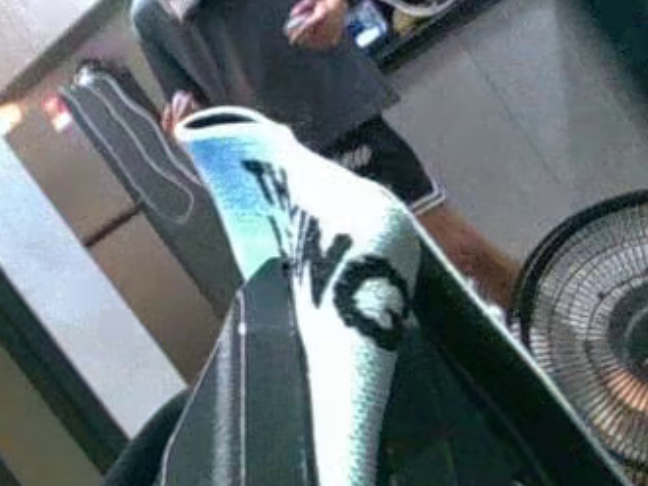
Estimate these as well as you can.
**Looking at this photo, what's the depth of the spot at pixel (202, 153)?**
Roughly 11.5 cm from the viewpoint.

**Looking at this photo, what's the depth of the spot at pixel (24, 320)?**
Roughly 116.4 cm from the viewpoint.

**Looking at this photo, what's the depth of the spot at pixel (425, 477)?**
Roughly 7.1 cm from the viewpoint.

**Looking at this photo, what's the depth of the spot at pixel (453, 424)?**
Roughly 7.7 cm from the viewpoint.

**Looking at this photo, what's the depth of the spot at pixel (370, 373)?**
Roughly 6.8 cm from the viewpoint.

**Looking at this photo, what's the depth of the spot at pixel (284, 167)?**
Roughly 9.1 cm from the viewpoint.

